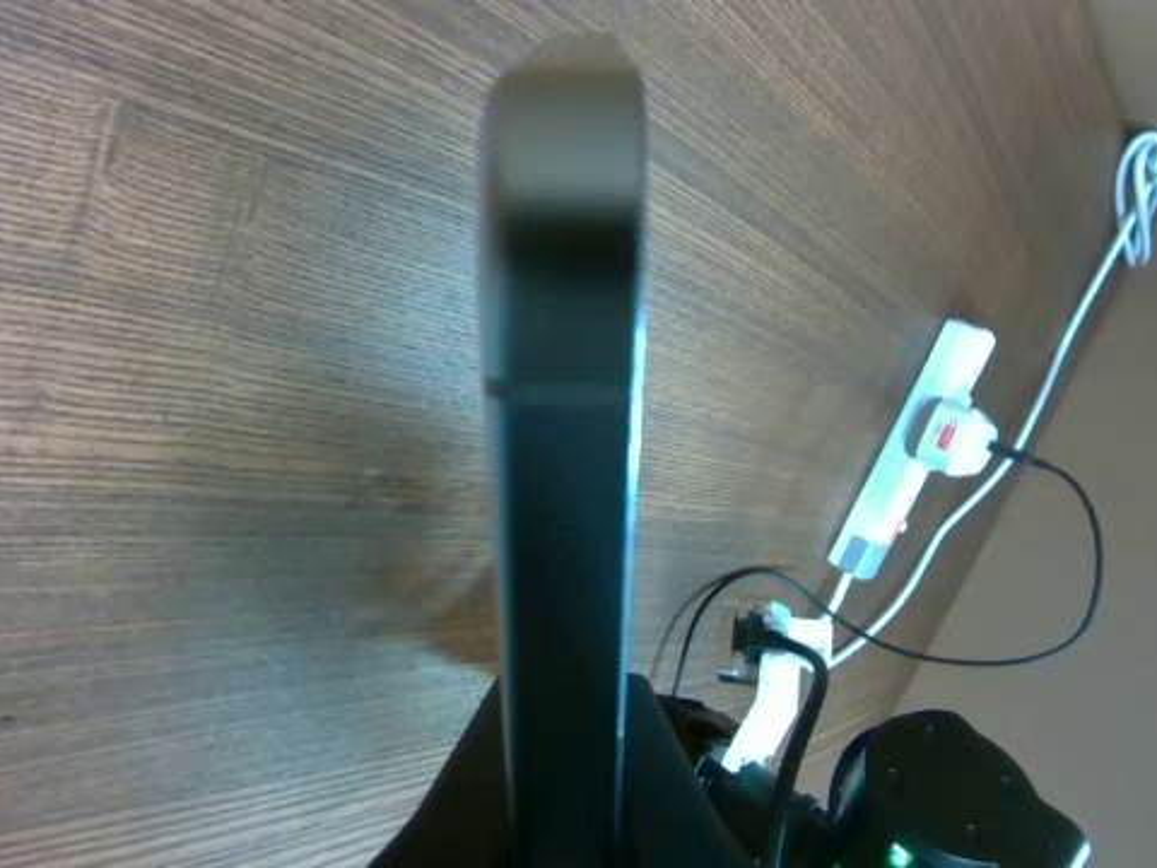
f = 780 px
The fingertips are 17.5 centimetres off the table.
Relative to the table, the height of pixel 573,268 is 19.1 centimetres.
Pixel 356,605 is 0.0 centimetres above the table.
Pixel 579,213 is 19.1 centimetres above the table.
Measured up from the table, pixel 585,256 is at 19.1 centimetres.
